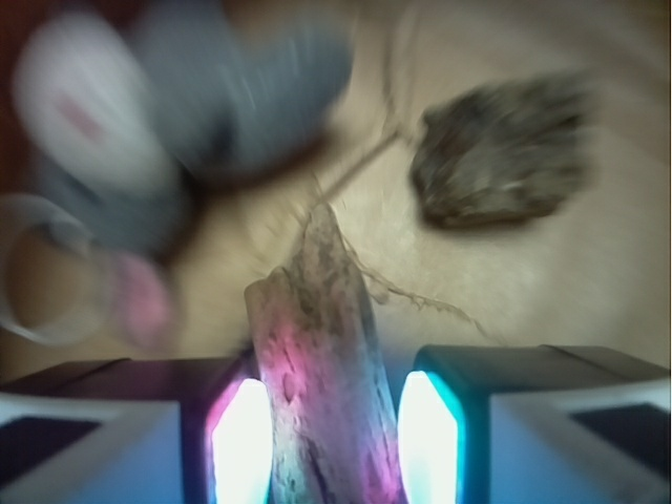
Where along the depth axis is the point at (525, 253), counting from the camera? -> 8.4 cm
For this image, determine the depth of the point at (339, 154). -> 9.2 cm
Which is closer to where the photo was taken from, the point at (659, 173) or the point at (64, 263)? -> the point at (659, 173)
